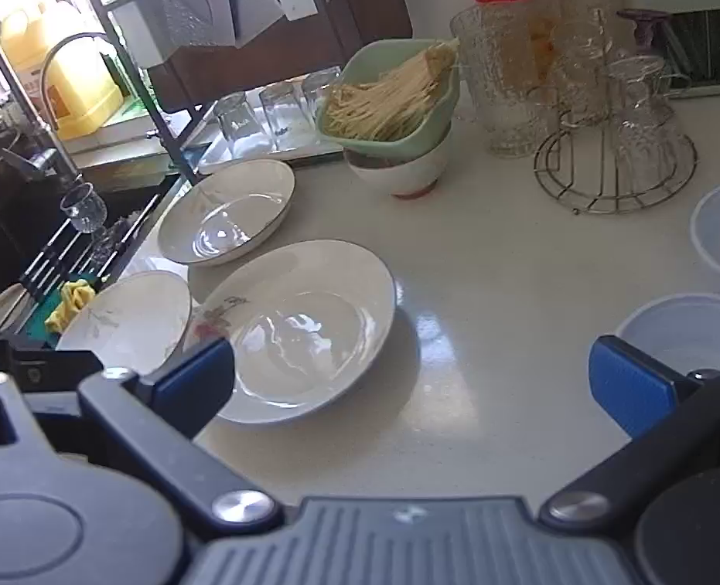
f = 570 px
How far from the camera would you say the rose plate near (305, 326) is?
20.3 inches

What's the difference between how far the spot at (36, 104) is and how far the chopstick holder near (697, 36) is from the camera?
18.5 inches

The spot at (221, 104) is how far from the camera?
29.8 inches

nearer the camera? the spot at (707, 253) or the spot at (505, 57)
the spot at (707, 253)

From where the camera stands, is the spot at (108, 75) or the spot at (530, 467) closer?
the spot at (530, 467)

